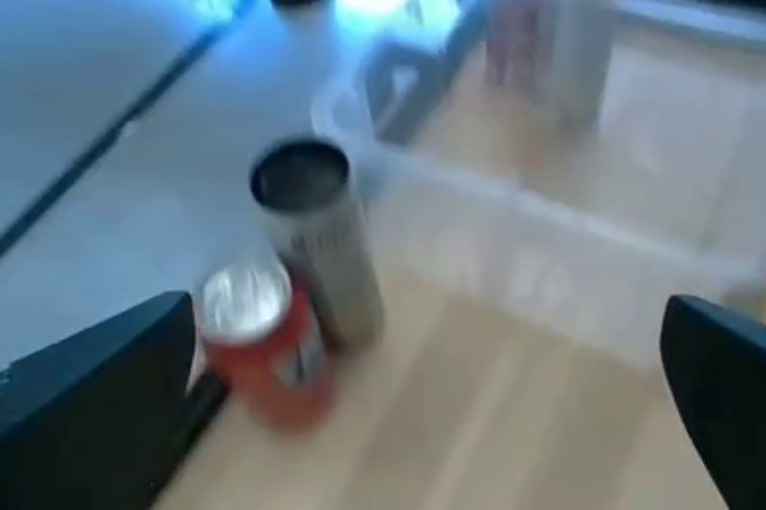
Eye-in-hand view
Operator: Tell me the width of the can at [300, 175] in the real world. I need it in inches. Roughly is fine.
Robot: Approx. 2 in.
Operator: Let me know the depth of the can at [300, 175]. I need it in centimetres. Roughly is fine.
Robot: Approx. 34 cm.
